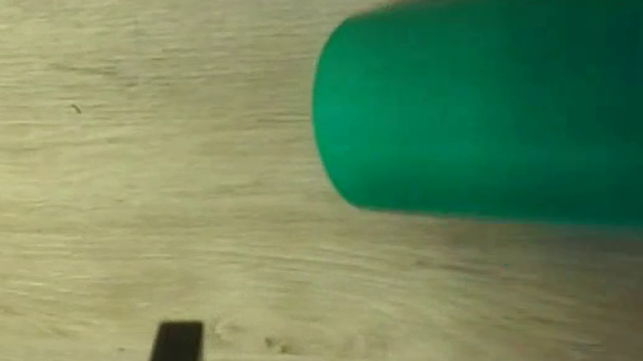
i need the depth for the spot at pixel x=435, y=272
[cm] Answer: Approximately 31.6 centimeters.
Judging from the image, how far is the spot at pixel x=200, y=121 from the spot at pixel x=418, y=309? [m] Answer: Approximately 0.104 meters.
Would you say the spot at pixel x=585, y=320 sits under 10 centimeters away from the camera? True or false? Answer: False.
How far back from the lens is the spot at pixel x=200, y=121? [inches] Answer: Approximately 11.8 inches.
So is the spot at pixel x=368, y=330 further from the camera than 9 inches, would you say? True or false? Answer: True.
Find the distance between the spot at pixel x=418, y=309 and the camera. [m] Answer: Approximately 0.327 meters.
